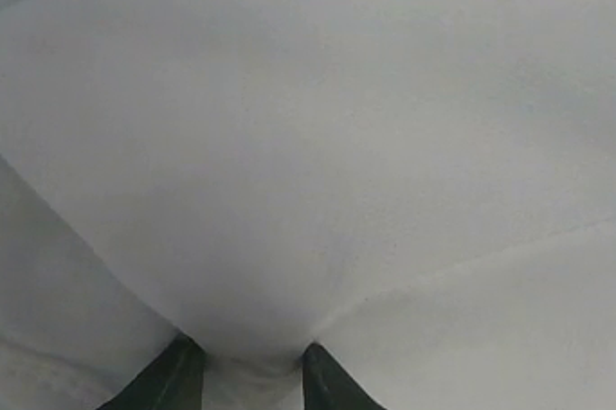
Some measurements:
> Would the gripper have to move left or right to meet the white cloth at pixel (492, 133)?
Right.
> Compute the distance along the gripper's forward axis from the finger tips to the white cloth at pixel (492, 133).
1.8 centimetres.
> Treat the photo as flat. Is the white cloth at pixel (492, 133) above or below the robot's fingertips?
Above.
